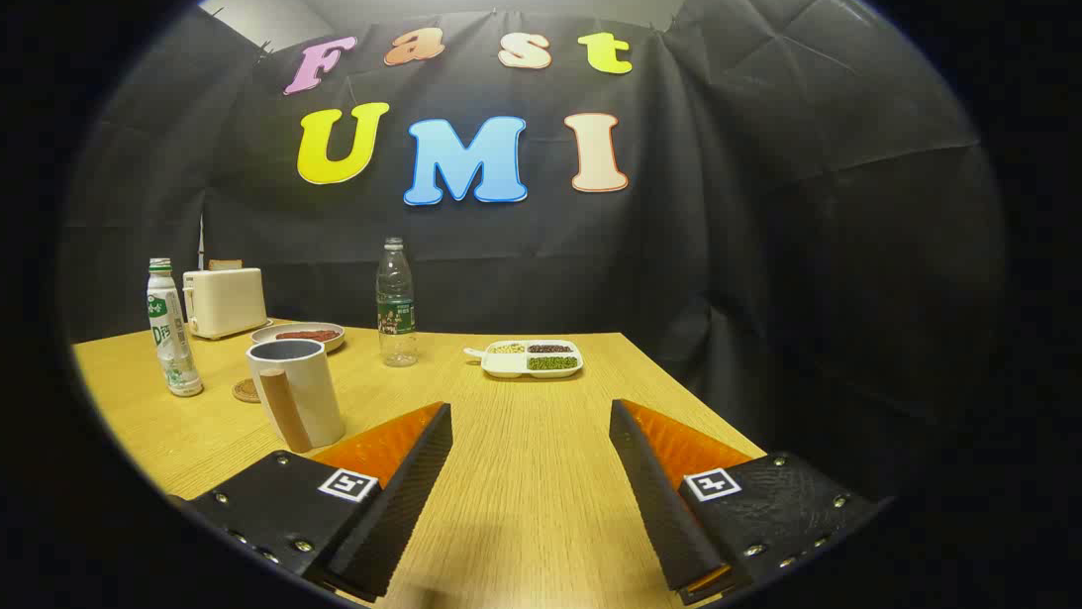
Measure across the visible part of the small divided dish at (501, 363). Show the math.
Physical span: about 16.2 cm
Opposite edges: (479, 358), (582, 358)
Span in the image = 582 - 479 = 103 px
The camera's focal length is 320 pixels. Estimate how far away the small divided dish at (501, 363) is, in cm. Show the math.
Depth = focal length * physical span / span in the image = 320 * 16.2 / 103 = 50.3 cm
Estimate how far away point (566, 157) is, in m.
0.858
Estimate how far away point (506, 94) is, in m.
0.843
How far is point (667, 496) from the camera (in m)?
0.066
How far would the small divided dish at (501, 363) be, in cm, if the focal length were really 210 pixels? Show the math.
Depth = focal length * physical span / span in the image = 210 * 16.2 / 103 = 33.0 cm
